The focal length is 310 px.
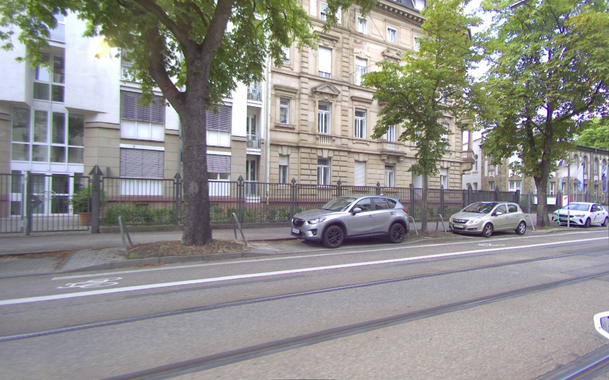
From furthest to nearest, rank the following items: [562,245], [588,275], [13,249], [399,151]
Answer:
1. [399,151]
2. [562,245]
3. [13,249]
4. [588,275]

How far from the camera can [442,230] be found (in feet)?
44.7

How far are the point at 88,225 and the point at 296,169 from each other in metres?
12.8

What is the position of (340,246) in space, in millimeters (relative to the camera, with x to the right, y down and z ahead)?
(1062, 1660, 9976)

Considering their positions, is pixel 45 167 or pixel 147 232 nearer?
pixel 147 232

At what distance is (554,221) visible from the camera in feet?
59.4

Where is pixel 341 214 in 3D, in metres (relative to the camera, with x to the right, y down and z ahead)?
(1.09, 0.68, 9.95)

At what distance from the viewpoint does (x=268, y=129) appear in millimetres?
20422

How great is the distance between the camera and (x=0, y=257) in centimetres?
758

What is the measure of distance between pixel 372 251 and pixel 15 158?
18.2m

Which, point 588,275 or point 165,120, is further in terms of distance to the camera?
point 165,120

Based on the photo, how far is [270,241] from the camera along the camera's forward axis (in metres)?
10.8

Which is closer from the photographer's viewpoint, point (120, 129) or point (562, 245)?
point (562, 245)

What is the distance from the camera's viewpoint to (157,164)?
1735 cm

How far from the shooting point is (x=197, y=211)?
8471 millimetres

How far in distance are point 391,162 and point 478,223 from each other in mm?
12836

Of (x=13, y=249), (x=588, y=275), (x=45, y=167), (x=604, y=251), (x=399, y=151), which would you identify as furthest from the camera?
(x=399, y=151)

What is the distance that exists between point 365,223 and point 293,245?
2.50 m

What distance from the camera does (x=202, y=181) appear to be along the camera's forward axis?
8.56 meters

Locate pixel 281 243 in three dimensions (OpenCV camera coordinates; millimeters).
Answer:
(-816, 1598, 10185)

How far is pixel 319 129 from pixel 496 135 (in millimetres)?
11159

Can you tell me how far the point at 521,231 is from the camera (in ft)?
48.3

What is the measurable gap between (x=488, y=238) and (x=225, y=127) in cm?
1504
